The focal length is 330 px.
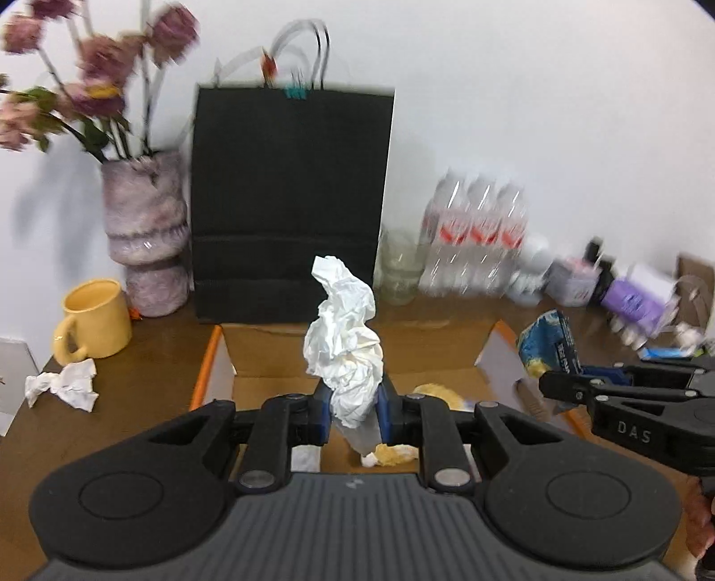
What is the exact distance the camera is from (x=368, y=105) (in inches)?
14.32

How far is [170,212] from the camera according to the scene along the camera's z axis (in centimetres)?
39.6

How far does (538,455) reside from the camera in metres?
0.061

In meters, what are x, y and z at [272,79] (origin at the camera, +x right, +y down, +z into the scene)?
(-0.111, -0.289, 0.361)

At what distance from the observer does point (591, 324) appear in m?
0.570

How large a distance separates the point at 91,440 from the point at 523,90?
82.6cm

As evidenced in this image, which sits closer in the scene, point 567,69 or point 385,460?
point 385,460

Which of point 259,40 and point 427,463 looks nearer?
point 427,463

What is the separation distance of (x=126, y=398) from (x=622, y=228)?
1.078 meters

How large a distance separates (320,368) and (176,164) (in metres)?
0.404

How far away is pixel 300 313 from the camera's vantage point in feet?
1.580

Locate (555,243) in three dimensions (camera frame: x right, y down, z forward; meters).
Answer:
(0.449, -0.126, 0.654)

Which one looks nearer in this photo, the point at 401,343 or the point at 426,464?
the point at 426,464

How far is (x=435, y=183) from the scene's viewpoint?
0.548 m

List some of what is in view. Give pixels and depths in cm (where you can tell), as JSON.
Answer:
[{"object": "open cardboard box", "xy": [268, 358], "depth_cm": 36.1}, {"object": "yellow mug", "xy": [94, 322], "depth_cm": 32.6}, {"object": "black paper bag", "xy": [291, 201], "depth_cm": 41.0}, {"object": "wrapper", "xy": [548, 344], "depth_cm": 20.3}, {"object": "yellow plush toy", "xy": [436, 393]}, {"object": "crumpled white tissue", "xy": [344, 349], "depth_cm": 13.1}]

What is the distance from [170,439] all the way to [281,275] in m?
0.390

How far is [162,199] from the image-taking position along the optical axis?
378mm

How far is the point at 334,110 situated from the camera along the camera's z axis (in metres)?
0.366
